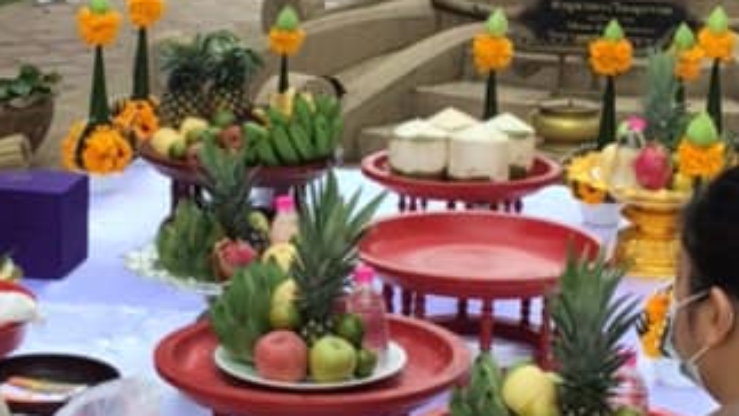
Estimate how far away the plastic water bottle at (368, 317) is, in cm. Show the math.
Edges: (357, 265), (377, 360)
Physical size ~ 17.1 cm
Size in the image = sqrt((377 - 357)**2 + (360 - 265)**2) = 97 px
Focal length ~ 1570 px
Depth = focal length * physical size / size in the image = 1570 * 17.1 / 97 = 276.8 cm
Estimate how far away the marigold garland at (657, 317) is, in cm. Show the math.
Edges: (659, 287), (652, 359)
Physical size ~ 15.1 cm
Size in the image = sqrt((659 - 652)**2 + (359 - 287)**2) = 72 px
Depth = focal length * physical size / size in the image = 1570 * 15.1 / 72 = 329.3 cm
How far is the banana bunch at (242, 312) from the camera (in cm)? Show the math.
Edges: (277, 262), (220, 348)
Physical size ~ 17.8 cm
Size in the image = sqrt((277 - 220)**2 + (348 - 262)**2) = 103 px
Depth = focal length * physical size / size in the image = 1570 * 17.8 / 103 = 271.3 cm
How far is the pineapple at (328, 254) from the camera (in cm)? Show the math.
Edges: (338, 177), (295, 327)
Physical size ~ 26.9 cm
Size in the image = sqrt((338 - 295)**2 + (327 - 177)**2) = 156 px
Depth = focal length * physical size / size in the image = 1570 * 26.9 / 156 = 270.7 cm
